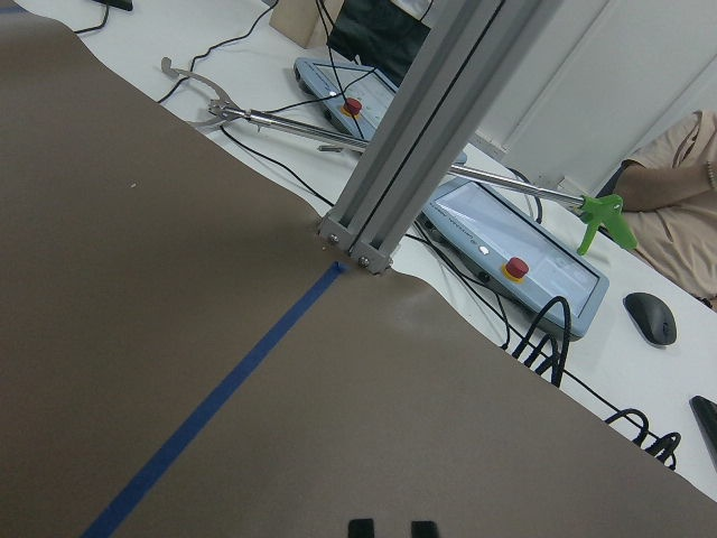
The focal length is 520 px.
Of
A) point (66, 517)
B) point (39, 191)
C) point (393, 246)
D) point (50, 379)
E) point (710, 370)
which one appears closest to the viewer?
point (66, 517)

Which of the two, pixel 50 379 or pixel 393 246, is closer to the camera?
pixel 50 379

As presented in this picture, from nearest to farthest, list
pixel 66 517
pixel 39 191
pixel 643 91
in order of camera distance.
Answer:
pixel 66 517 → pixel 39 191 → pixel 643 91

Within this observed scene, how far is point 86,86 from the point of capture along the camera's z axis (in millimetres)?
464

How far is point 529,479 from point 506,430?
3.8cm

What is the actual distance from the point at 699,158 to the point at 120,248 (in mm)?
1502

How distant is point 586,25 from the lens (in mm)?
2020

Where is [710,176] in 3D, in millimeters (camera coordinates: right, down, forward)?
(888, -238, 1305)

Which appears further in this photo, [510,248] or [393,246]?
[510,248]

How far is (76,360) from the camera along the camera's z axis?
0.289 m

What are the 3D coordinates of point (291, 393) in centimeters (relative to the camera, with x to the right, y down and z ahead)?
(-4.3, 8.0, 33.8)

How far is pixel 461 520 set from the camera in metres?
0.328

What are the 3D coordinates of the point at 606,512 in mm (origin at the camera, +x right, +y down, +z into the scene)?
(187, 182, 390)

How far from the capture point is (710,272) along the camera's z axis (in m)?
1.349

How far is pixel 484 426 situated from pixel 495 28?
0.281 m

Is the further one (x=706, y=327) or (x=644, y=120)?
(x=644, y=120)

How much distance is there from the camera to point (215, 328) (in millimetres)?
345

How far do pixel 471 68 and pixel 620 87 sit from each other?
2062mm

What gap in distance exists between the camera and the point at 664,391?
0.767 m

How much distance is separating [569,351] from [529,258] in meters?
0.152

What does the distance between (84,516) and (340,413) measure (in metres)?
0.156

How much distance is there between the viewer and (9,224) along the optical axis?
33.0cm

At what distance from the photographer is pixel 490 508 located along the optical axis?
34.5 cm
